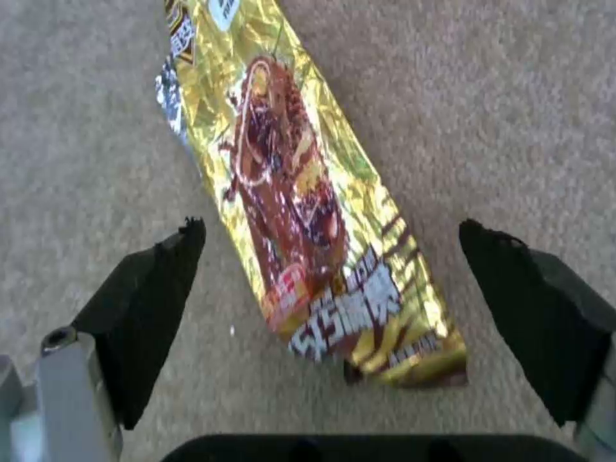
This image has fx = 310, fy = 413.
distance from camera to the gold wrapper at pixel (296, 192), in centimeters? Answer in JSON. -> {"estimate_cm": 14.8}
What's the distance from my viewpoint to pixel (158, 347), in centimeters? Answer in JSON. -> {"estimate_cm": 8.7}
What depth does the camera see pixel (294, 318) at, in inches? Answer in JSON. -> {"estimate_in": 5.7}
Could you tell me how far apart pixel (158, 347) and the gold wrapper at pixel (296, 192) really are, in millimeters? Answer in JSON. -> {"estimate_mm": 80}
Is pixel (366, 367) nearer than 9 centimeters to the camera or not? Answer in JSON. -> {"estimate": false}
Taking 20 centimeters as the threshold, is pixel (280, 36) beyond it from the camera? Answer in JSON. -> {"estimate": false}
